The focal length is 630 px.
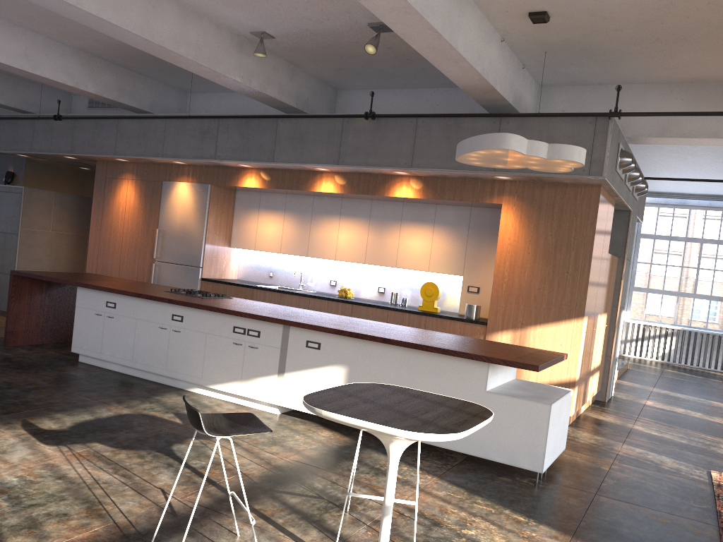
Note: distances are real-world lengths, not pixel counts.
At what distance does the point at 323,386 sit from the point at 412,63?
3.97 m

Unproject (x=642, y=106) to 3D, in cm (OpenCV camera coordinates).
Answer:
(290, -203, 712)

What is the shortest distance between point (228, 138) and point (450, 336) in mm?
4454

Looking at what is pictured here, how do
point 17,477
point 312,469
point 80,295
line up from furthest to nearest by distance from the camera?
1. point 80,295
2. point 312,469
3. point 17,477

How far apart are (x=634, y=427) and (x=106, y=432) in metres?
5.75

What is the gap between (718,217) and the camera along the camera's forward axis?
14.5 m

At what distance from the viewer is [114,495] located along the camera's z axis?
3858 mm

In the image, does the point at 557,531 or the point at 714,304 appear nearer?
the point at 557,531

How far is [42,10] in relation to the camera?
702 centimetres

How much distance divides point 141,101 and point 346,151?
3.87m

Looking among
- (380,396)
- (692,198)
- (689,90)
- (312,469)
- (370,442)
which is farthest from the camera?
(692,198)

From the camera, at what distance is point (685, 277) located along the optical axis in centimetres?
1477

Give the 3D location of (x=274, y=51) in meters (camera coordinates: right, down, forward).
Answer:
(-1.38, -2.81, 7.54)

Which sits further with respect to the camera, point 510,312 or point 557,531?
point 510,312

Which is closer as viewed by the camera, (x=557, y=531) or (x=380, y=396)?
(x=380, y=396)

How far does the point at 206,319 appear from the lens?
21.3ft

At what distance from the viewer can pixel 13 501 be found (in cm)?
361

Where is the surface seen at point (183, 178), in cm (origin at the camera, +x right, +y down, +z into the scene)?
(-313, -162, 953)

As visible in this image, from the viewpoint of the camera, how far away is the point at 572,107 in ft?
24.5

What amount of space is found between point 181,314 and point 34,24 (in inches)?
163

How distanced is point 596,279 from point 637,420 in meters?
1.96

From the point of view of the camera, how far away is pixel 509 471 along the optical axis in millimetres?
5213

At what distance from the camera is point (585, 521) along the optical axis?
4.31 metres
